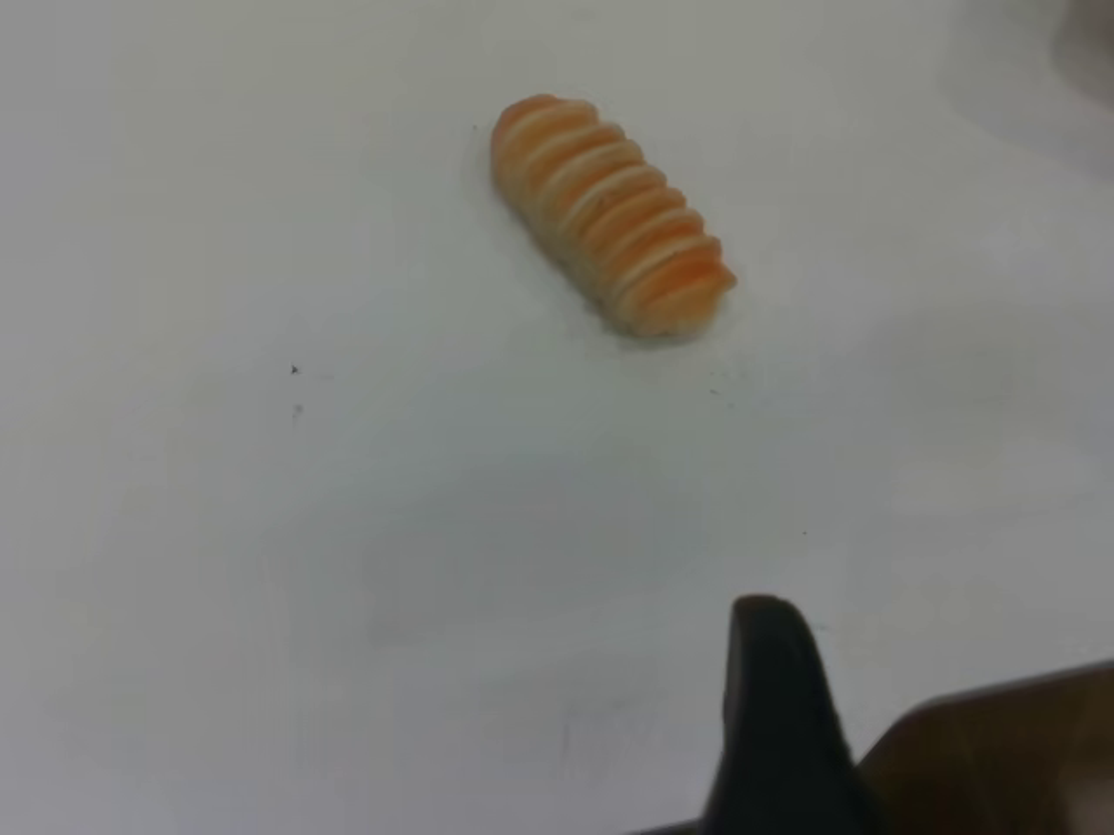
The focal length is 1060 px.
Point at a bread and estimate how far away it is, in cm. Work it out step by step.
Position in the image: (610, 211)
Edge pixels: (508, 107), (706, 325)
Size in the image = sqrt((706 - 508)^2 + (325 - 107)^2) = 294 px
Physical size: about 13.8 cm
Depth = focal length * physical size / size in the image = 1060 * 13.8 / 294 = 49.8 cm
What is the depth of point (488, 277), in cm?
51.2
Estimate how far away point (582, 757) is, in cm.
39.9
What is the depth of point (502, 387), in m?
0.483
